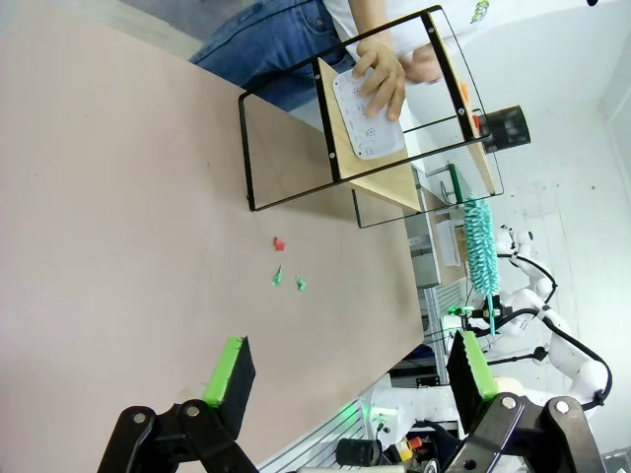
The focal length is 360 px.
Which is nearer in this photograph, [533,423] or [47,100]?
[533,423]

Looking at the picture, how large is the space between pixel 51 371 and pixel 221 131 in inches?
16.07

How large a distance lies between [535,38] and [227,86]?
2.318 m

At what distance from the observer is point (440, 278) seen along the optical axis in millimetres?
1878

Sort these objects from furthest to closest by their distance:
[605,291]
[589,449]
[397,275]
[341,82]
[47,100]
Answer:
[605,291] → [397,275] → [341,82] → [47,100] → [589,449]

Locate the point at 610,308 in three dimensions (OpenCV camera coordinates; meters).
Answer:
(2.798, 0.636, 2.508)

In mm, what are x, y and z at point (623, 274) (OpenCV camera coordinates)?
(2911, 308, 2455)

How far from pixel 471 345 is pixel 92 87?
17.38 inches

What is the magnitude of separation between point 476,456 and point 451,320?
2.135 metres

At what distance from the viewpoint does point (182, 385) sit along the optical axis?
0.367 m

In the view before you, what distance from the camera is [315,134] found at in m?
0.782

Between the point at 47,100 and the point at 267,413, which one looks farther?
the point at 267,413

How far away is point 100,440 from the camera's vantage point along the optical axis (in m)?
0.261

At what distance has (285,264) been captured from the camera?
59.2 centimetres

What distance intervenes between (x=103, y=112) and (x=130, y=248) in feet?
0.536

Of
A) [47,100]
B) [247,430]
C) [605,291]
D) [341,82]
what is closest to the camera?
[47,100]

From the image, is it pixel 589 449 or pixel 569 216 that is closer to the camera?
pixel 589 449

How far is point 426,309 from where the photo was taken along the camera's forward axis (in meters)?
2.152

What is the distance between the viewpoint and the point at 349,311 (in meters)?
0.747

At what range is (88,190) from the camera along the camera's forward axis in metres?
0.317

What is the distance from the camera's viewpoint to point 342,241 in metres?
0.784

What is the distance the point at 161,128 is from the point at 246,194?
174 mm

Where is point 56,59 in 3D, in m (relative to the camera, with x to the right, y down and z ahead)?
(-0.294, -0.207, 0.289)
